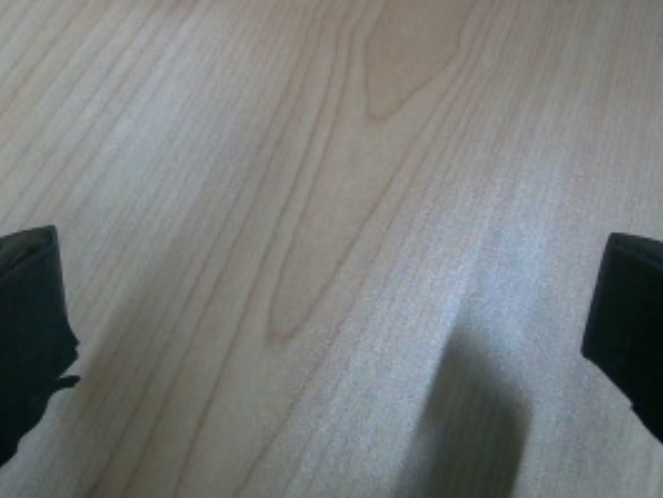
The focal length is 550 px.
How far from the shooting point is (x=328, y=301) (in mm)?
115

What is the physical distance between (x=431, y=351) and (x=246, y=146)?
0.061 meters

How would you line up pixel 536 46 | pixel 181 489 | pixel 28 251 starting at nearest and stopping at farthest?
1. pixel 28 251
2. pixel 181 489
3. pixel 536 46

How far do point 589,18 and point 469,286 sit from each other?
0.092m

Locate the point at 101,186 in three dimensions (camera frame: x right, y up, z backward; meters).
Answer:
(-0.051, 0.014, -0.115)

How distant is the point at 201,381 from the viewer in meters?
0.104

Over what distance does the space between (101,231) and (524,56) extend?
4.61 inches

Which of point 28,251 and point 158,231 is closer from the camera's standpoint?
point 28,251

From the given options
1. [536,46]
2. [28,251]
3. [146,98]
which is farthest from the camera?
[536,46]

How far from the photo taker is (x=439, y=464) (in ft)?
0.351

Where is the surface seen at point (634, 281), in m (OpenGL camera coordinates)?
(0.044, -0.005, -0.085)

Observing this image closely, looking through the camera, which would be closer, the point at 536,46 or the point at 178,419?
the point at 178,419

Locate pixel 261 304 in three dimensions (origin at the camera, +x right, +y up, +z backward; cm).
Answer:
(-1.5, -1.1, -11.2)

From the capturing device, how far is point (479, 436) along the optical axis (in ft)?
0.362

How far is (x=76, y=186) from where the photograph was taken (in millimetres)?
114

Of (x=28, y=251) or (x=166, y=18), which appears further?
(x=166, y=18)

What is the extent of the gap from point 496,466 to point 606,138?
8.6 cm

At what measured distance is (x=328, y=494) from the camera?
101 mm

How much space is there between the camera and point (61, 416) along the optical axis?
97 mm

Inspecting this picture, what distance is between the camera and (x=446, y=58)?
0.144 metres

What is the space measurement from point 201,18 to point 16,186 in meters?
0.063

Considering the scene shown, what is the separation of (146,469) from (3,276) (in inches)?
1.95

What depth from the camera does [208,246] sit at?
115mm
